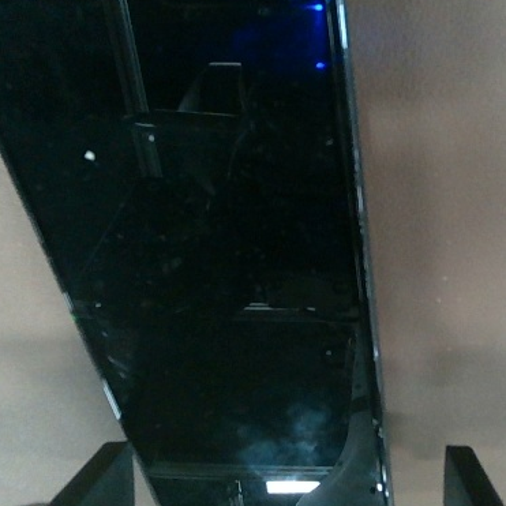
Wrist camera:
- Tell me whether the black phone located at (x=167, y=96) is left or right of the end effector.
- That's left.
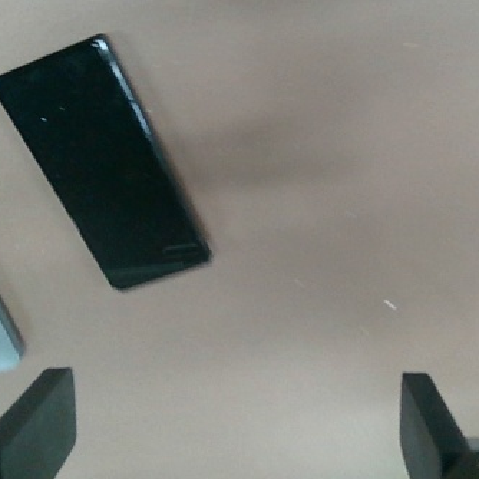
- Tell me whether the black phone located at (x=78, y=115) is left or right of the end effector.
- That's left.
